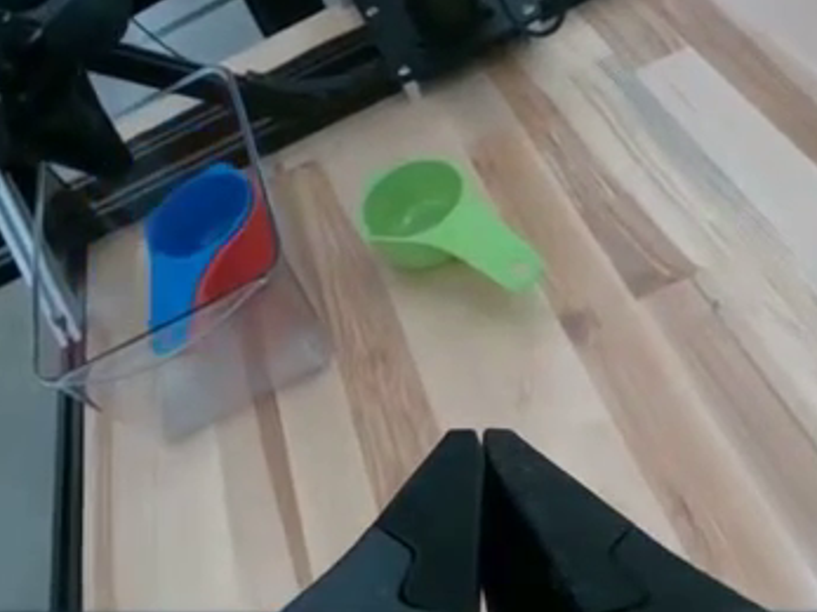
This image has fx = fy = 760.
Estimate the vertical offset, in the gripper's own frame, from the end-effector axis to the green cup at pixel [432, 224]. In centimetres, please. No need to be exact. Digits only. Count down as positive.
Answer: 5
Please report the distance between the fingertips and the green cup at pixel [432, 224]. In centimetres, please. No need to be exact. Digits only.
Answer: 40
